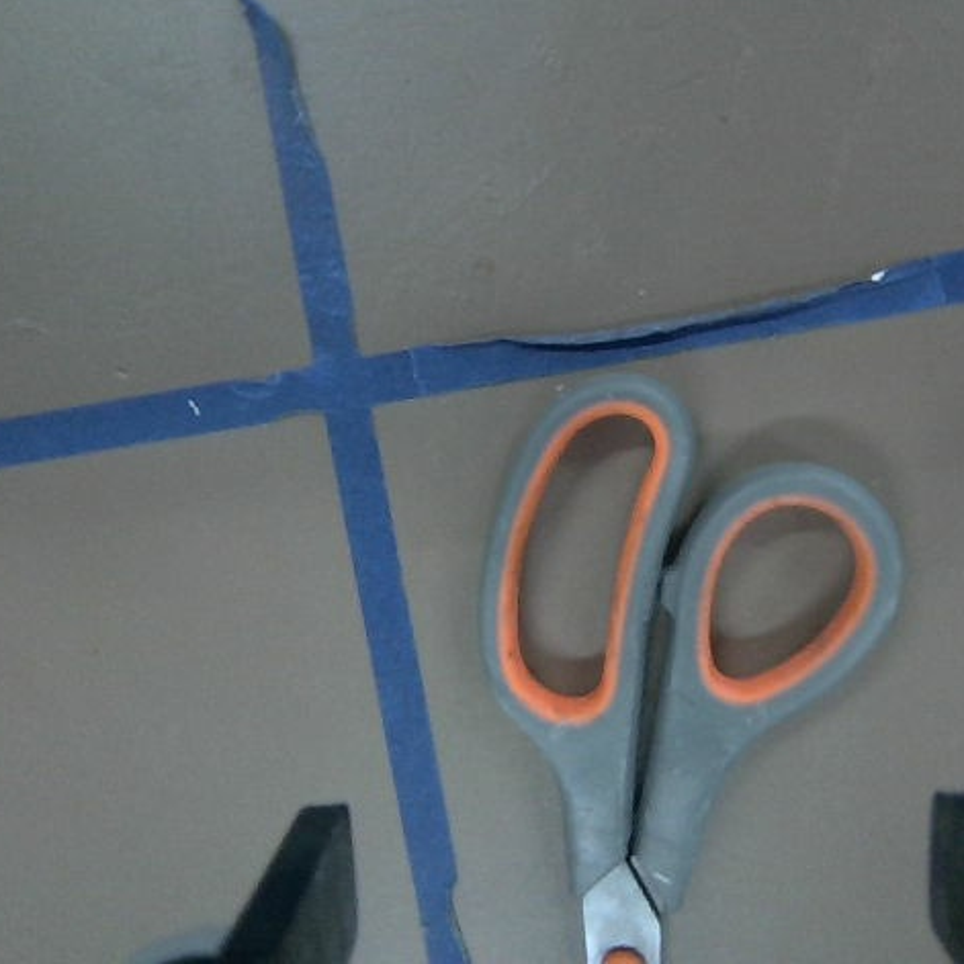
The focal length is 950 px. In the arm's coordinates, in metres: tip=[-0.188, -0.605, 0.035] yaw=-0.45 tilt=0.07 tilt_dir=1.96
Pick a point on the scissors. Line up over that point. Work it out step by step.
Scissors: pixel (676, 658)
Where the gripper would land: (634, 758)
Gap right in the picture ~ 0.008 m
Gap up in the picture ~ 0.020 m
Picture right, in the arm's axes = (cos(yaw), sin(yaw)) = (cos(-0.45), sin(-0.45)) = (0.900, -0.435)
Picture up, in the arm's axes = (-sin(yaw), cos(yaw)) = (0.435, 0.900)
Move = gap right * picture right + gap up * picture up = 0.008 * (0.900, -0.435) + 0.020 * (0.435, 0.900) = (0.016, 0.015) m
New position = tip + move = (-0.188, -0.605) + (0.016, 0.015) = (-0.172, -0.590) m
Distance to move = sqrt(0.016**2 + 0.015**2) = 0.022 m
Lined up before the move (within 0.02 m)? 0.022 >= 0.02, so no
